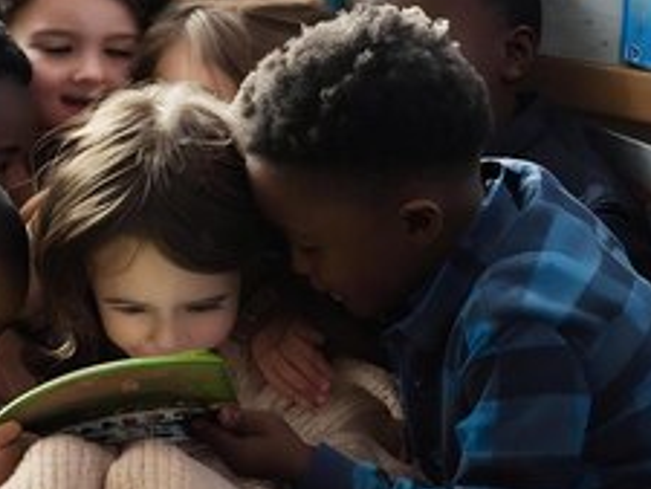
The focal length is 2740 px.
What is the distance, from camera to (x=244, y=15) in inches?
103

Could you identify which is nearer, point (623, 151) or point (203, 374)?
point (203, 374)

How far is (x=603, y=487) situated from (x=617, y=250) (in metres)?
0.21

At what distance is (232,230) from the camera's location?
2.22 m

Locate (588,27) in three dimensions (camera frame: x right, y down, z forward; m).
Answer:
(0.26, -0.21, 2.73)

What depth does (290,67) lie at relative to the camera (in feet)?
7.18

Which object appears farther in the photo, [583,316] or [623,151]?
[623,151]

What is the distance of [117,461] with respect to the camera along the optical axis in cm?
212

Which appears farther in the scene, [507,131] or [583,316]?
[507,131]

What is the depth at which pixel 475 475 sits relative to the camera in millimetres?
2195

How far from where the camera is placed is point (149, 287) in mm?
2218

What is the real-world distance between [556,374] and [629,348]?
0.29 feet

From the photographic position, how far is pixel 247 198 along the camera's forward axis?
2238mm

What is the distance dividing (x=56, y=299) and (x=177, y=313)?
0.40 ft

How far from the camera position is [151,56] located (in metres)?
2.65

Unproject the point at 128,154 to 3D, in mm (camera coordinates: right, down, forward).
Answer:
(-160, -73, 2226)

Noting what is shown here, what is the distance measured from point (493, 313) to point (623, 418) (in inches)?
5.9

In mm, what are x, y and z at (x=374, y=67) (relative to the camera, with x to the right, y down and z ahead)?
(38, -139, 2175)

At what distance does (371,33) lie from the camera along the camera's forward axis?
7.19 ft

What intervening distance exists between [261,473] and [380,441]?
0.63 ft

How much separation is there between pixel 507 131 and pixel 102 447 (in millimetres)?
686
